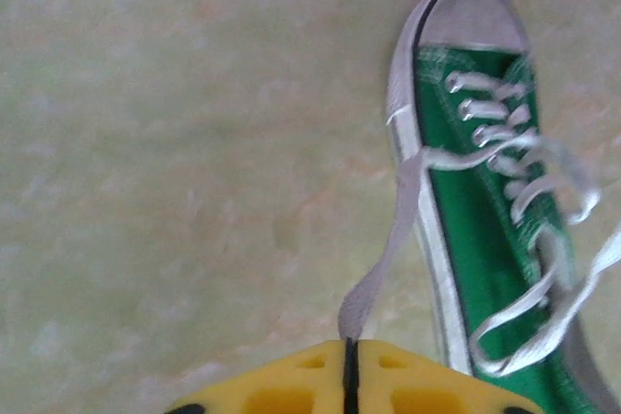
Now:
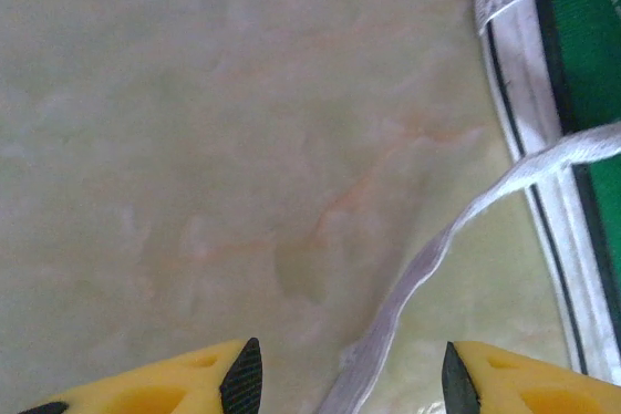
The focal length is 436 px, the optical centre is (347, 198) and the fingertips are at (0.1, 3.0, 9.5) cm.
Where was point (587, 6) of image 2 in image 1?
[436, 114]
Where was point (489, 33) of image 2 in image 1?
[393, 122]
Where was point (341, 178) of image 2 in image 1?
[312, 187]
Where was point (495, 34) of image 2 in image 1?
[395, 123]
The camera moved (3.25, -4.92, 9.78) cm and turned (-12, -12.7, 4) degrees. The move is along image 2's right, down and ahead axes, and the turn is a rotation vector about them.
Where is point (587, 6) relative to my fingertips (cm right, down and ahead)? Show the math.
Match in image 1: (436, 114)
Lens distortion: small
With the camera's turn undone = (436, 114) rotated by (12, 12.7, -4) degrees = (543, -8)
Parallax in x = 543 - 587 = -44 px
Pixels from centre = 543 - 347 = 196 px
Depth = (focal length × move right - pixels from centre × move ahead) / parallax = (436 × 3.25 - 196 × 9.78) / (-44) = (1417 - 1916.88) / (-44) = -499.88 / (-44) = 11.4 cm
Right of the camera = (x - centre x) × depth / focal length = (587 - 347) × 11.4 / 436 = 6.3 cm
Down from the camera = (y - centre y) × depth / focal length = (6 - 198) × 11.4 / 436 = -5.0 cm
Offset = (right, down, depth) - fingertips = (6.3, -5.0, 11.4) - (0.1, 3.0, 9.5) = (6.2, -8.0, 1.9) cm
Between the fingers? no
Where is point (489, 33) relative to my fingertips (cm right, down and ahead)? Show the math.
Match in image 1: (393, 122)
Lens distortion: small
With the camera's turn undone = (393, 122) rotated by (12, 12.7, -4) degrees = (492, 9)
Parallax in y = 9 - 33 = -24 px
Pixels from centre = 9 - 198 = -189 px
Depth = (focal length × move down - pixels from centre × move ahead) / parallax = (436 × (-4.92) - (-189) × 9.78) / (-24) = (-2145.12 - (-1848.42)) / (-24) = -296.7 / (-24) = 12.4 cm
Right of the camera = (x - centre x) × depth / focal length = (489 - 347) × 12.4 / 436 = 4.0 cm
Down from the camera = (y - centre y) × depth / focal length = (33 - 198) × 12.4 / 436 = -4.7 cm
Offset = (right, down, depth) - fingertips = (4.0, -4.7, 12.4) - (0.1, 3.0, 9.5) = (3.9, -7.7, 2.9) cm
Between the fingers? no
